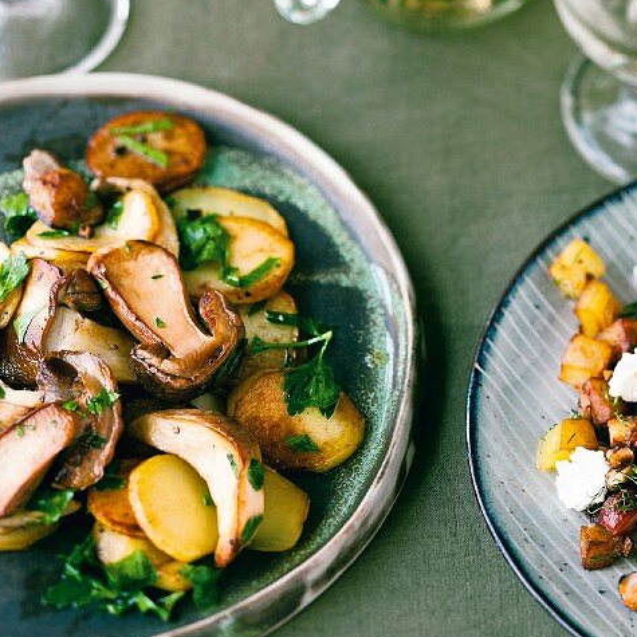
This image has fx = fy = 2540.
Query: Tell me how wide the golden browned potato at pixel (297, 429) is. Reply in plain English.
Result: My estimate is 4 cm.
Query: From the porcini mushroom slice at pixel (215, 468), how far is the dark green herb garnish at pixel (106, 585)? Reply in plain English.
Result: That's roughly 4 cm.
